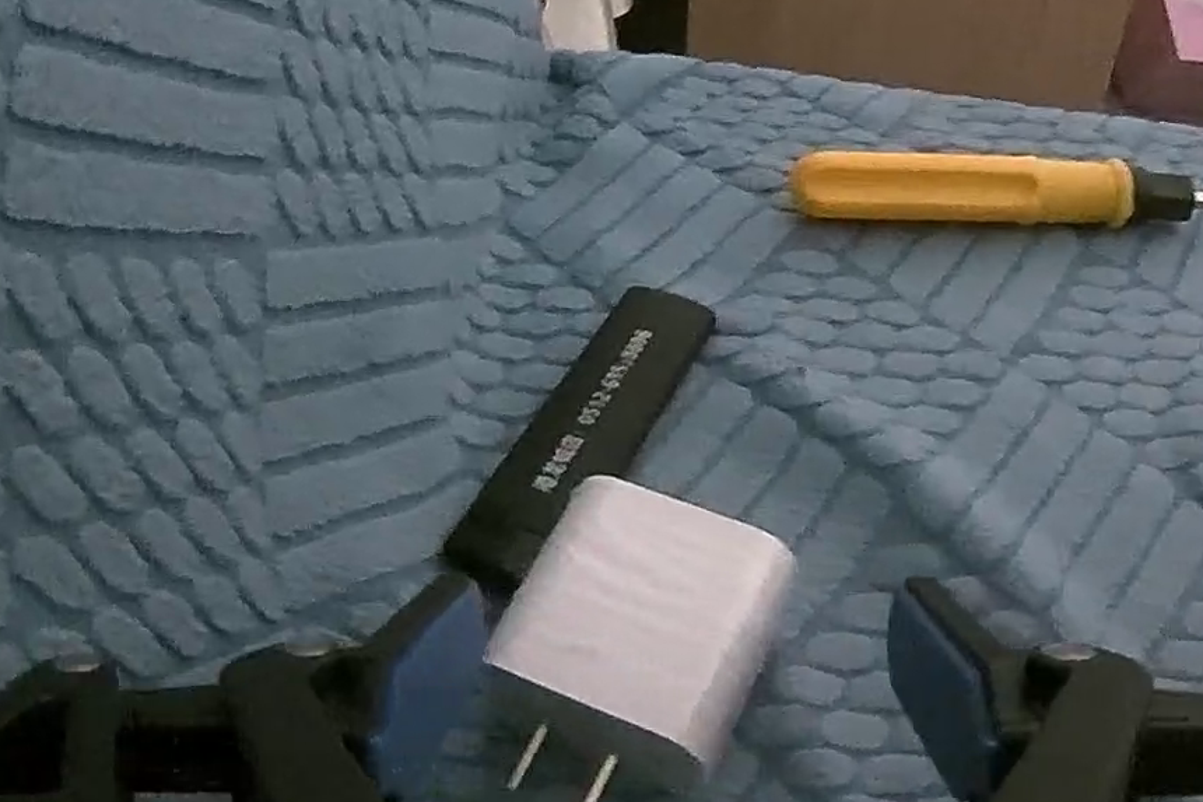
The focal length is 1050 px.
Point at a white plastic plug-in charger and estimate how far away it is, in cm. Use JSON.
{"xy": [631, 641], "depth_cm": 16.8}
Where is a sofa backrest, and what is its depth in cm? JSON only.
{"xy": [56, 60], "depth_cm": 11.2}
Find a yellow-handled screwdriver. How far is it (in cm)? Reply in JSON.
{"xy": [848, 186], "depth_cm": 27.0}
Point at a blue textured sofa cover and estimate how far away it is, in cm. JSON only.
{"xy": [95, 206], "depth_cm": 12.3}
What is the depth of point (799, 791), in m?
0.173
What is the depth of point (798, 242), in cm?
27.4
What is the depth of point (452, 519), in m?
0.208
